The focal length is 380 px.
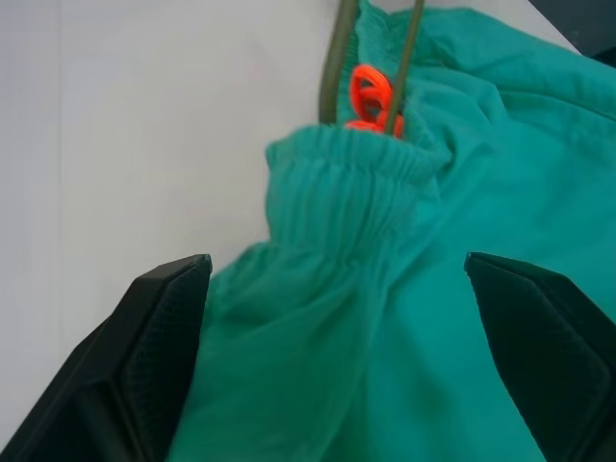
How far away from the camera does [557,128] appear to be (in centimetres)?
18.8

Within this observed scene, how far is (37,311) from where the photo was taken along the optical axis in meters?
0.253

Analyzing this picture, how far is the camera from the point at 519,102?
7.58 inches

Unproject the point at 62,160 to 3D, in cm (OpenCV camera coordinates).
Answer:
(-20.2, -6.0, 30.7)

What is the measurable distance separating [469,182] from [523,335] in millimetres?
103

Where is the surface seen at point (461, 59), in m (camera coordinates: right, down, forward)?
(0.079, -0.091, 0.197)

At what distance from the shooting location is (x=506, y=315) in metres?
0.086

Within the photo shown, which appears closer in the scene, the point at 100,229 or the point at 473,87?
the point at 473,87

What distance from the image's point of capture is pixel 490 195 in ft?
0.563

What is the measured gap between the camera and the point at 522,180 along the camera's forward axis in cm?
17.8

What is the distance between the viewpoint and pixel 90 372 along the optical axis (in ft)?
0.191

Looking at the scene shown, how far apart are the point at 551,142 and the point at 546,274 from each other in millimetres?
139

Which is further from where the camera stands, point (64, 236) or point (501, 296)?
point (64, 236)

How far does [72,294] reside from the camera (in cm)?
25.0

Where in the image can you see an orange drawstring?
[371,97]

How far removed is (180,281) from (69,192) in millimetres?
264

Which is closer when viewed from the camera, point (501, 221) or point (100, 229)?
point (501, 221)
